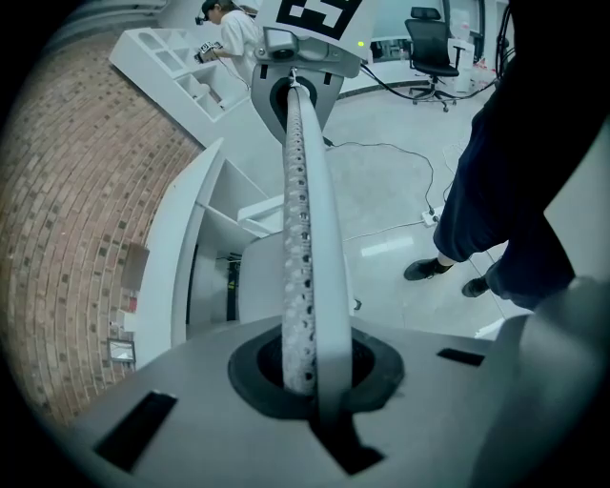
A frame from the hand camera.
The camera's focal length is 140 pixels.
1. Tell me the distance between the camera and the spot at x=208, y=306. In inches, please. Reply in plain English.
The camera sees the spot at x=208, y=306 at a depth of 30.0 inches.
2. Which one is less deep in the scene, the spot at x=242, y=132 or the spot at x=206, y=306? Reply in plain English.
Of the spot at x=242, y=132 and the spot at x=206, y=306, the shallower in depth is the spot at x=206, y=306.
3. Which lies at the greater depth: the spot at x=233, y=257 or the spot at x=382, y=222? Reply in plain English.
Comparing how far the spot at x=233, y=257 and the spot at x=382, y=222 are from the camera, the farther is the spot at x=233, y=257.
